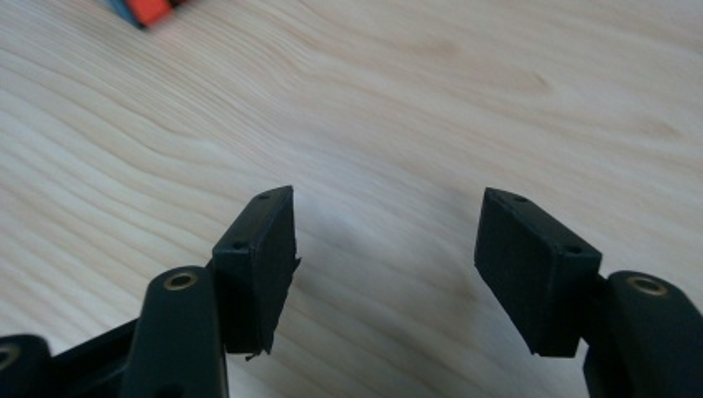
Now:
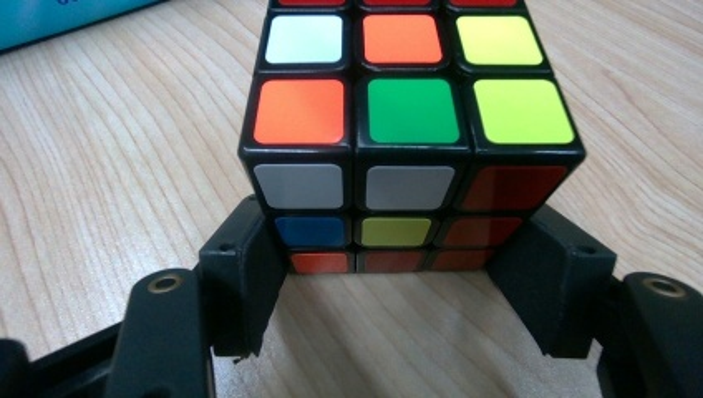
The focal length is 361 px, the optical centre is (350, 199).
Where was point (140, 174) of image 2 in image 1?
out of view
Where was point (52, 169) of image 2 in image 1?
out of view
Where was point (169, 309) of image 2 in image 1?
on the gripper
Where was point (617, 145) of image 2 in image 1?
[288, 31]
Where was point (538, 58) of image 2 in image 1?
out of view
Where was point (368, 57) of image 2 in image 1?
out of view
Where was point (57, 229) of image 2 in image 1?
out of view
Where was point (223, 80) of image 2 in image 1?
out of view
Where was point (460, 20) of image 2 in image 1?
out of view
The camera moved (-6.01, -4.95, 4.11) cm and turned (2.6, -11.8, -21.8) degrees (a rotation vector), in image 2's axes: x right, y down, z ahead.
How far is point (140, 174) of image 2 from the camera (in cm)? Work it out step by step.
Same point in image 1: out of view, so can't triangulate
Depth by eye ≈ 12.2 cm
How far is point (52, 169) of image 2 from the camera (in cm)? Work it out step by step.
Same point in image 1: out of view, so can't triangulate
Depth by eye ≈ 12.4 cm
